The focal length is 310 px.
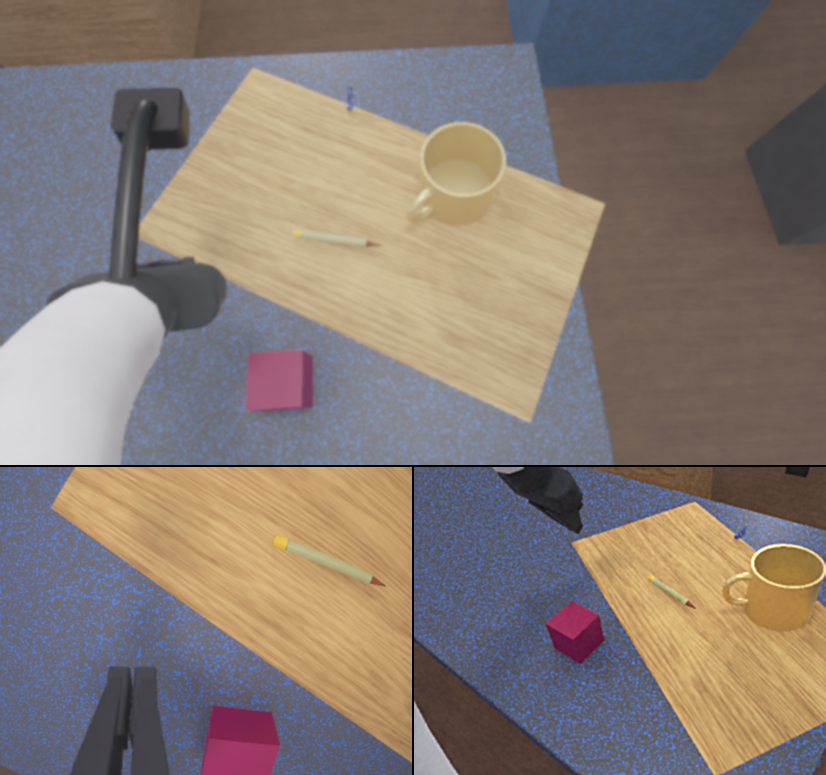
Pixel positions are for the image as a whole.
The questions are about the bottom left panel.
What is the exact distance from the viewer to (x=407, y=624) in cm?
24.0

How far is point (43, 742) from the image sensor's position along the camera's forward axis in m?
0.29

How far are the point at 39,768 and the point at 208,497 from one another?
34.5 cm

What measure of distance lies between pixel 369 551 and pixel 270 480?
10.1 centimetres

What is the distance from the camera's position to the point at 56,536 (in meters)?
0.24

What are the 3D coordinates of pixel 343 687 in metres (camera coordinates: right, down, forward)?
(0.124, 0.062, 0.255)

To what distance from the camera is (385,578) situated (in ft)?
0.76

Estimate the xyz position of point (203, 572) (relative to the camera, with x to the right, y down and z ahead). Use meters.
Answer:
(-0.001, -0.038, 0.241)

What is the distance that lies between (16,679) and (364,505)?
0.37 metres

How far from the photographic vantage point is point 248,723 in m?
0.24

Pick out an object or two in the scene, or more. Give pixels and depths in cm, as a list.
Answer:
- pen [324, 560]: 22.4 cm
- block [238, 751]: 21.5 cm

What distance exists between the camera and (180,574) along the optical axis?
0.24 meters

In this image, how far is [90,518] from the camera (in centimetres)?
23.6

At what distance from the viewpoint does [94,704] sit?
273 mm
